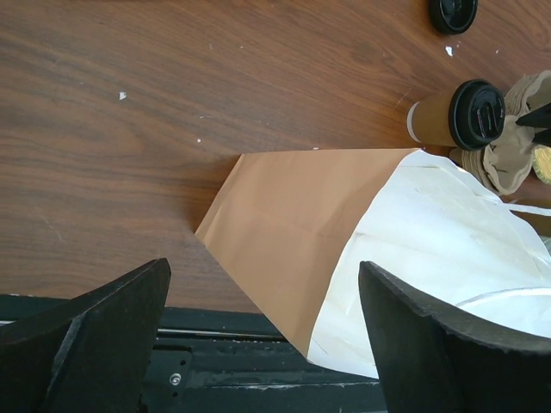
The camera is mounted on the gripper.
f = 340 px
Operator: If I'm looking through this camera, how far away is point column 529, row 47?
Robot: 23.3 in
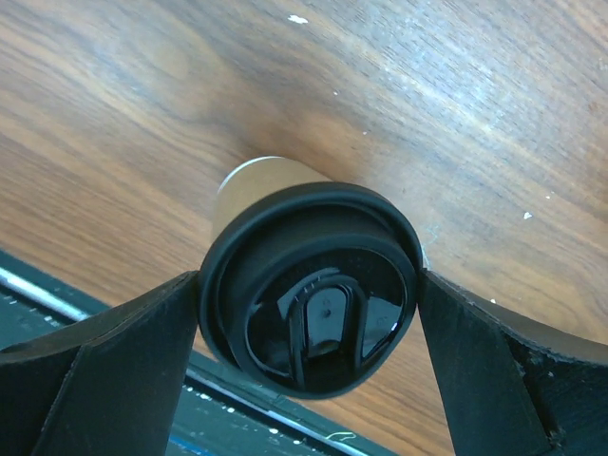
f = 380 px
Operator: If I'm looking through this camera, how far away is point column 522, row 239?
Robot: 9.2 in
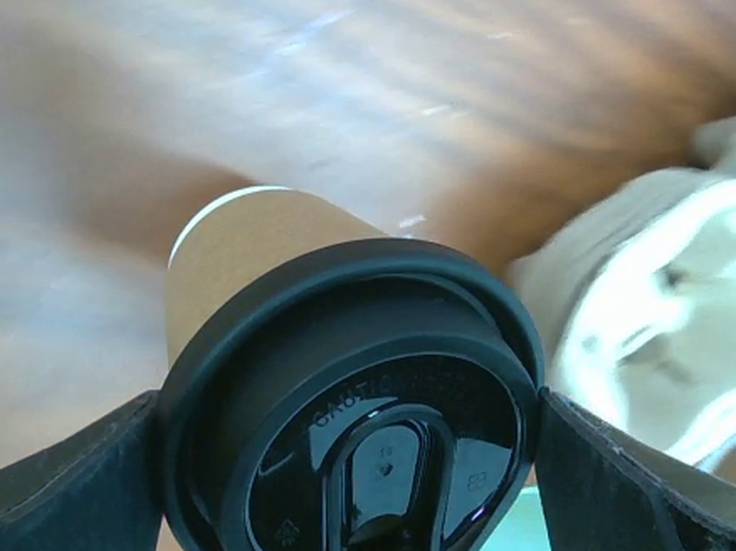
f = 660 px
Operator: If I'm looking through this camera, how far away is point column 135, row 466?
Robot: 4.7 in
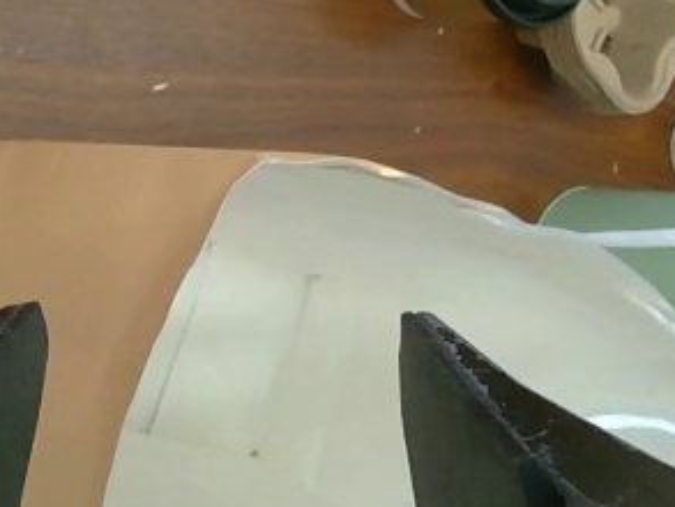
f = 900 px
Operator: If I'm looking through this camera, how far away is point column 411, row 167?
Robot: 21.9 in
